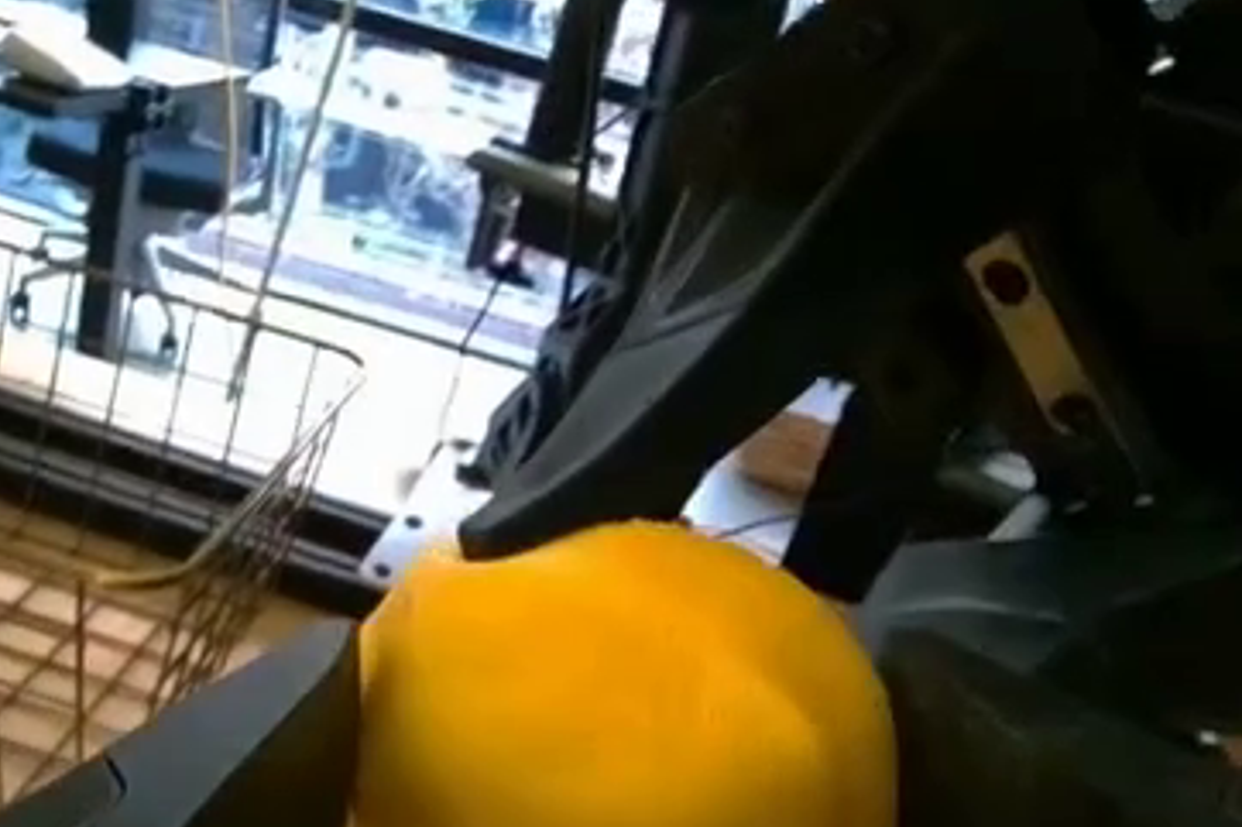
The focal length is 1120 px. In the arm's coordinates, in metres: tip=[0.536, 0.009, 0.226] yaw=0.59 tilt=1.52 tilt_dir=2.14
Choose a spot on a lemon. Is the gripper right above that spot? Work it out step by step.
Lemon: at (629, 756)
Going straight down, the gripper lands at: (599, 680)
Gap right in the picture ≈ -0.001 m
Gap up in the picture ≈ -0.020 m
Picture right, in the arm's axes = (cos(yaw), sin(yaw)) = (cos(0.59), sin(0.59)) = (0.831, 0.556)
Picture up, in the arm's axes = (-sin(yaw), cos(yaw)) = (-0.556, 0.831)
Move = gap right × picture right + gap up × picture up = -0.001 × (0.831, 0.556) + (-0.020) × (-0.556, 0.831) = (0.010, -0.017) m
Target = tip + move = (0.536, 0.009) + (0.010, -0.017) = (0.546, -0.008) m
Distance to move = √(0.010² + (-0.017)²) = 0.01972 m
Lined up (within 0.02 m)? 0.01972 < 0.02, so yes
